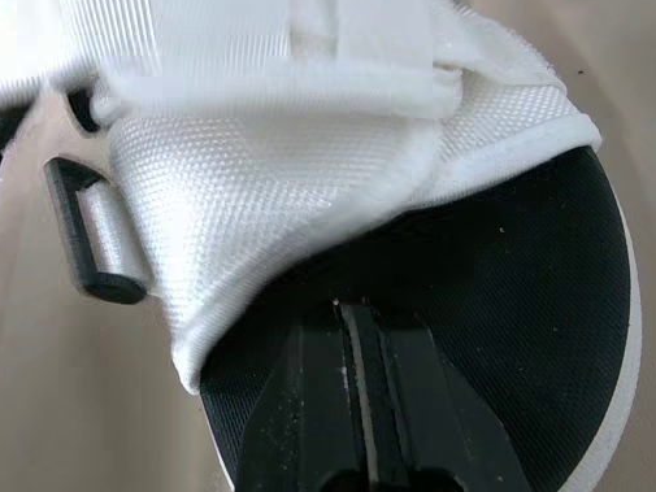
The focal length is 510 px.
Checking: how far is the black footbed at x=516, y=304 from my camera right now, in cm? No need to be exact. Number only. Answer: 10
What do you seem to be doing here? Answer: I seem to be reaching in to handle what looks like a sandal.
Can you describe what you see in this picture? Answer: A close-up of what looks like a sandal, with white woven straps, a black loop buckle and a black textured sole, on a tan surface with my dark gripper reaching in from the bottom.
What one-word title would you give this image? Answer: Sandal
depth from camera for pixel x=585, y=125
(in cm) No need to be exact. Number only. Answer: 11
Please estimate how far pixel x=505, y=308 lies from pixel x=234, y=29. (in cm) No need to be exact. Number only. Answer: 7
